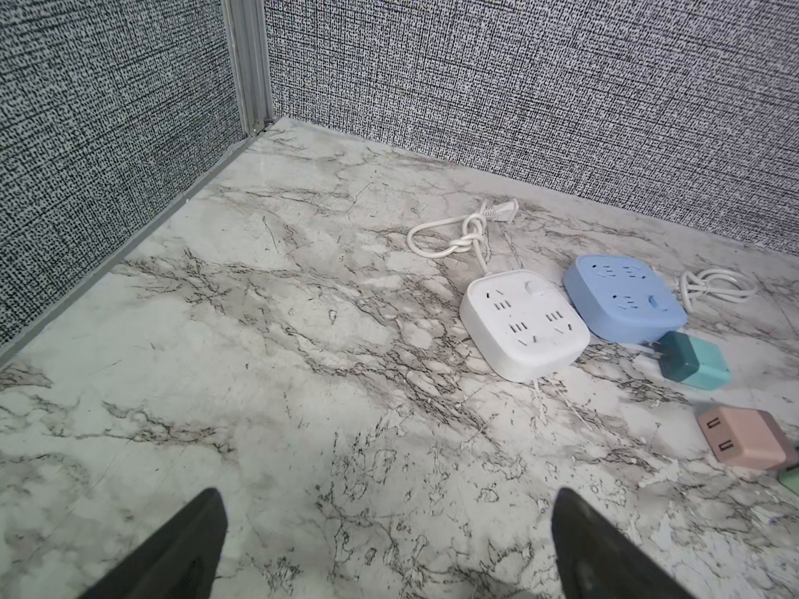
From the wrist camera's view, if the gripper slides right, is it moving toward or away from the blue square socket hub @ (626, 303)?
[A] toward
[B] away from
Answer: A
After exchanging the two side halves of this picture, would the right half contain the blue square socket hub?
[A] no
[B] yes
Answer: A
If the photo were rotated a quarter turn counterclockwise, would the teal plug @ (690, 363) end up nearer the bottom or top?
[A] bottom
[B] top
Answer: B
